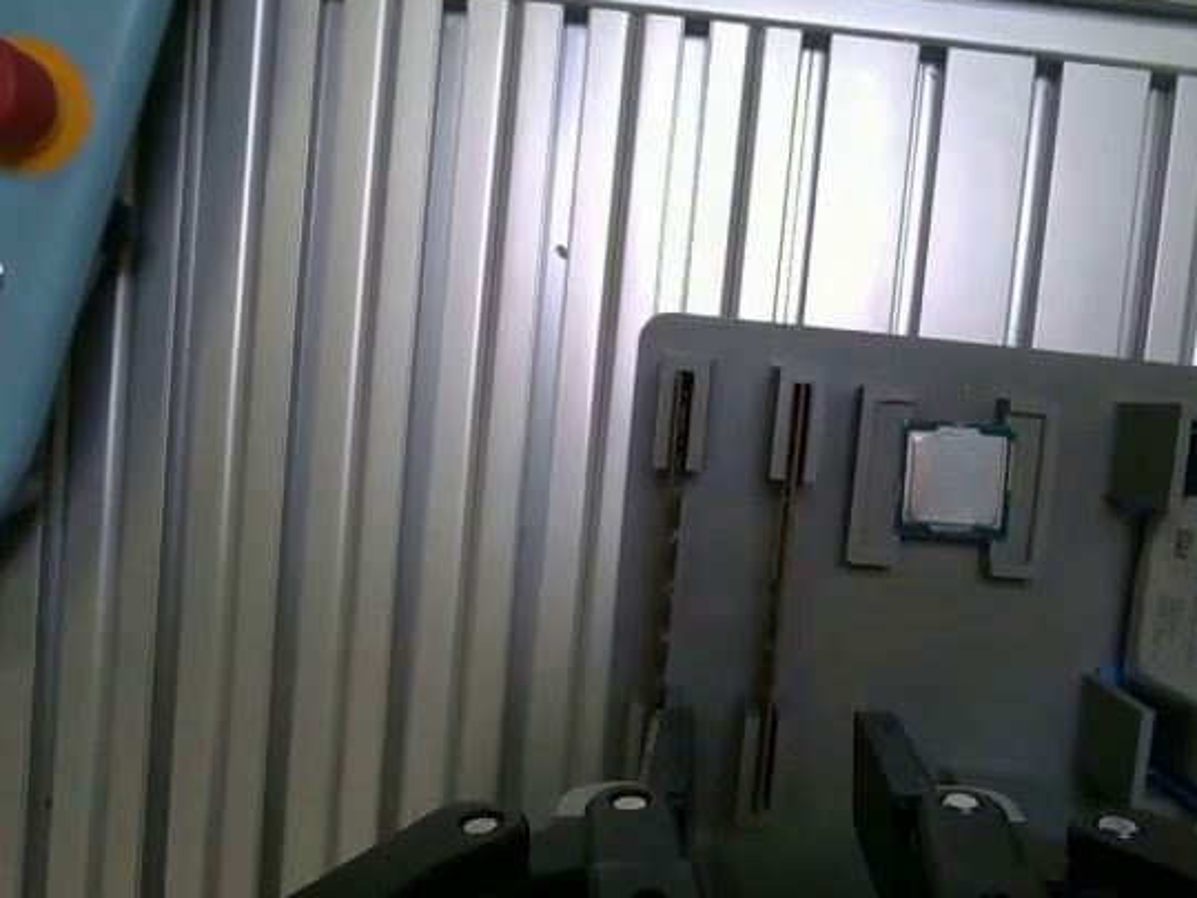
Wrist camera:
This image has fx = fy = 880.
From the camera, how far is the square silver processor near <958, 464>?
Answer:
27.5 centimetres
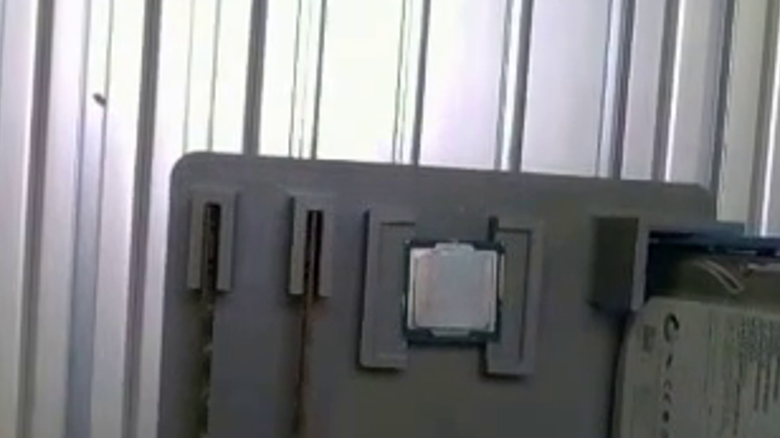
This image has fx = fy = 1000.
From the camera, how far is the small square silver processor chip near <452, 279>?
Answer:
36.3 centimetres
